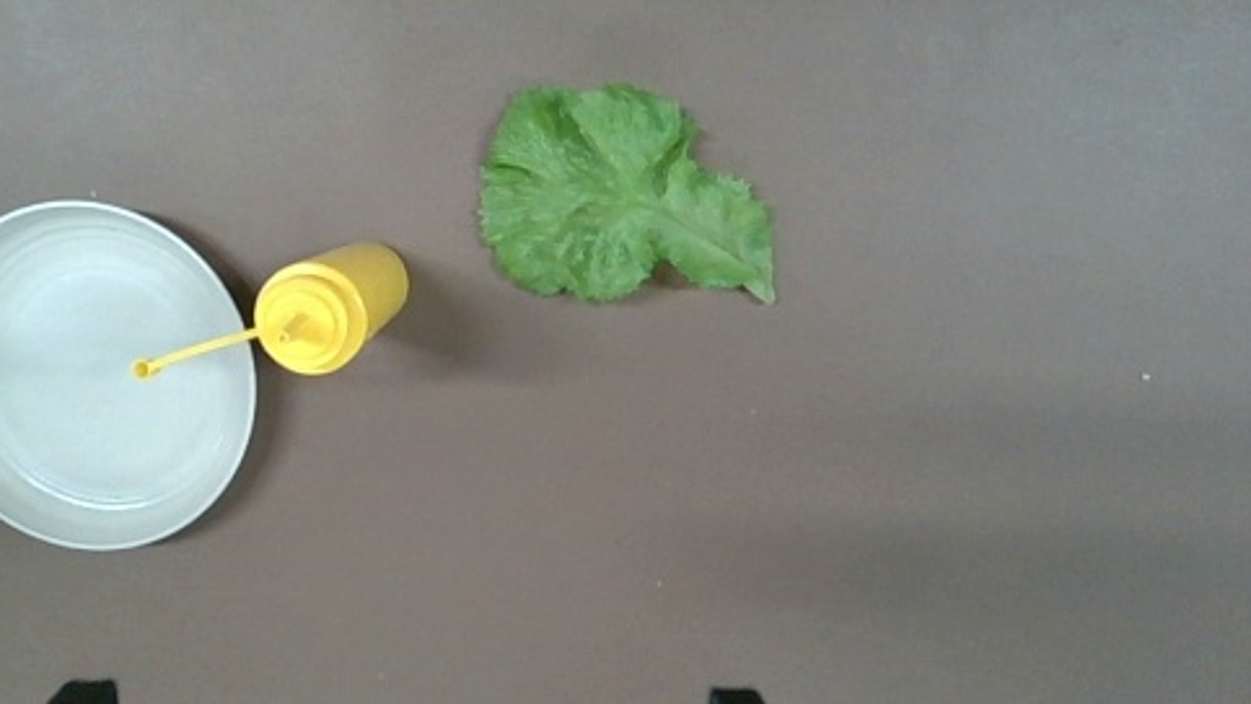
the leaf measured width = 5.6 inches.
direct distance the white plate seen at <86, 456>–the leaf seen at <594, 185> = 13.0 inches.
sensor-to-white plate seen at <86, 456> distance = 22.9 inches.
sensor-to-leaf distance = 20.6 inches.
